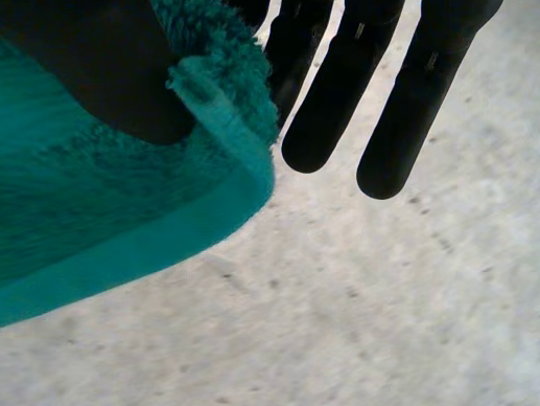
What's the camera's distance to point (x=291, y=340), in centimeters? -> 47.0cm
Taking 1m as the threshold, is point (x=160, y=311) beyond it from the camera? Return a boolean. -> false
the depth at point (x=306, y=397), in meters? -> 0.459m
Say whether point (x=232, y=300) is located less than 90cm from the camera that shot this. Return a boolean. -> true
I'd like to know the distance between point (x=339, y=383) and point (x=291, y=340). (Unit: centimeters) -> 7.2cm
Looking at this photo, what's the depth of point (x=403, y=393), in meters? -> 0.479m
